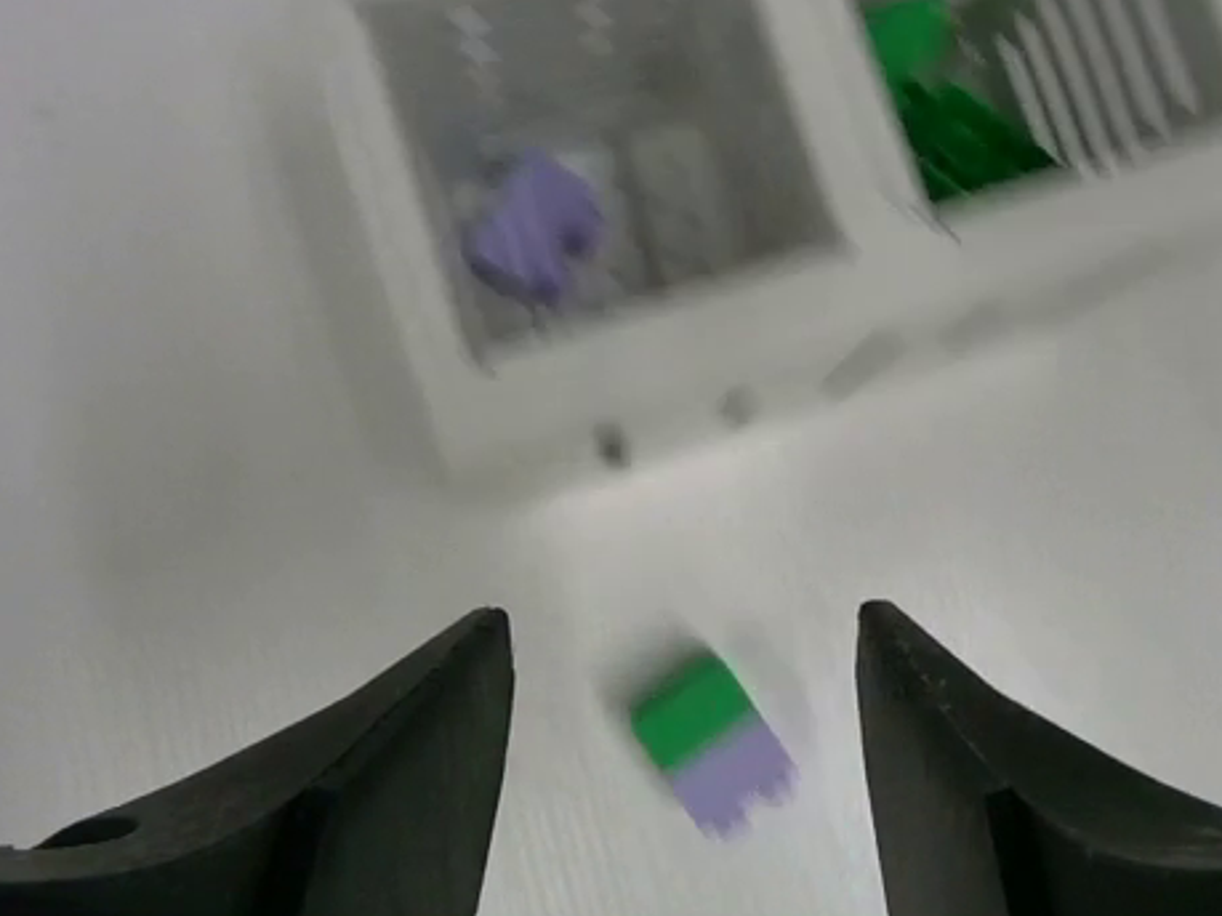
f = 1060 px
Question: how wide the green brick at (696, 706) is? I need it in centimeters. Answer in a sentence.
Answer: The real-world width of the green brick at (696, 706) is close to 2.0 cm.

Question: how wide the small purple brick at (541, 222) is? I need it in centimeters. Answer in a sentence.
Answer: The real-world width of the small purple brick at (541, 222) is close to 2.7 cm.

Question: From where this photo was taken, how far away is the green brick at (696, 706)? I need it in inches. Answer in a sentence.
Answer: From where the picture was taken, the green brick at (696, 706) is about 11.4 in away.

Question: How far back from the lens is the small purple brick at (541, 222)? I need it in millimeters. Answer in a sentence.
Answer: The z-distance from the camera to the small purple brick at (541, 222) is 271 mm.

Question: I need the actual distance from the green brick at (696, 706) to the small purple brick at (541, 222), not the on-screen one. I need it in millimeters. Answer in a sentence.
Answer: Taking depth into account, the green brick at (696, 706) and the small purple brick at (541, 222) are 135 mm apart.

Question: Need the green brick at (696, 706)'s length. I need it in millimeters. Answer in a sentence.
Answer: The physical length of the green brick at (696, 706) comes to roughly 30 mm.

